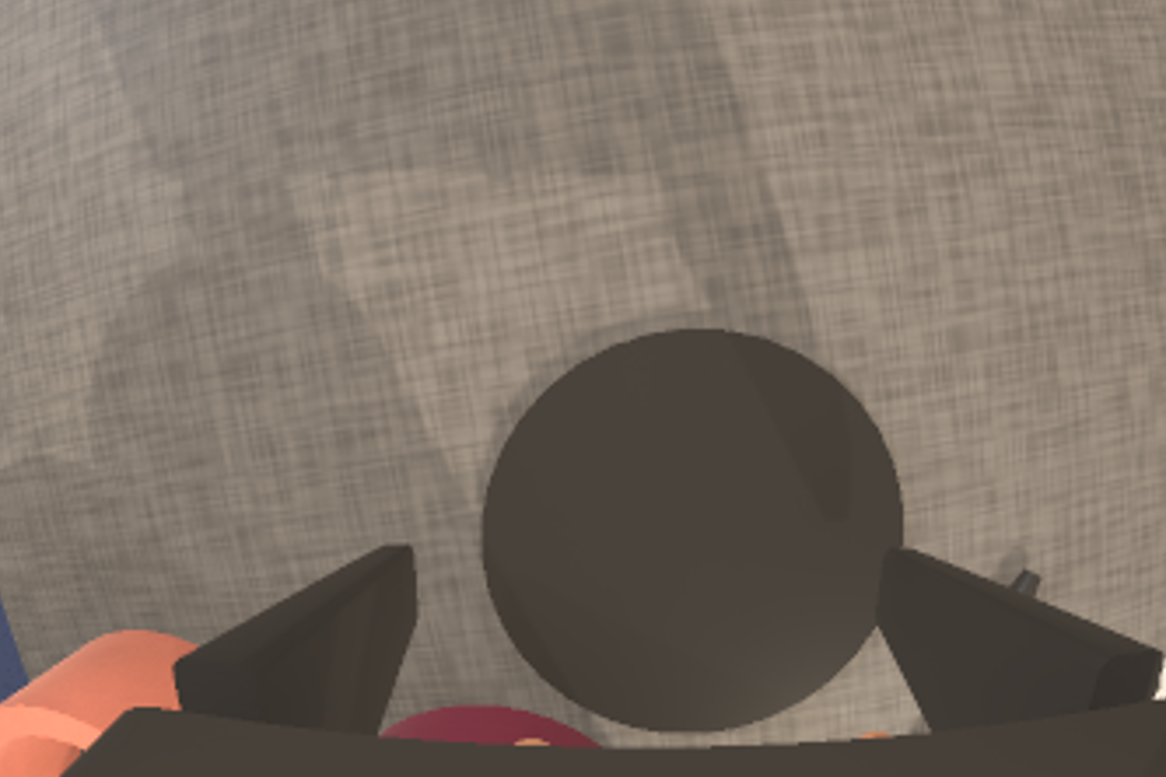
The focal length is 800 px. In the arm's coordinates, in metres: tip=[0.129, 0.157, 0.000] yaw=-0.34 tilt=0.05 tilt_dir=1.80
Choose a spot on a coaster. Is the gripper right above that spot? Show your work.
Coaster: pixel (691, 530)
Where the gripper would land: (649, 559)
Error right in the image ≈ 0.009 m
Error up in the image ≈ 0.006 m
Image right, in the arm's axes = (cos(yaw), sin(yaw)) = (cos(-0.34), sin(-0.34)) = (0.943, -0.333)
Image up, in the arm's axes = (-sin(yaw), cos(yaw)) = (0.333, 0.943)
Move = error right × image right + error up × image up = 0.009 × (0.943, -0.333) + 0.006 × (0.333, 0.943) = (0.010, 0.003) m
New position = tip + move = (0.129, 0.157) + (0.010, 0.003) = (0.139, 0.160) m
Length of the move = √(0.010² + 0.003²) = 0.010 m
Lined up (within 0.02 m)? 0.010 < 0.02, so yes
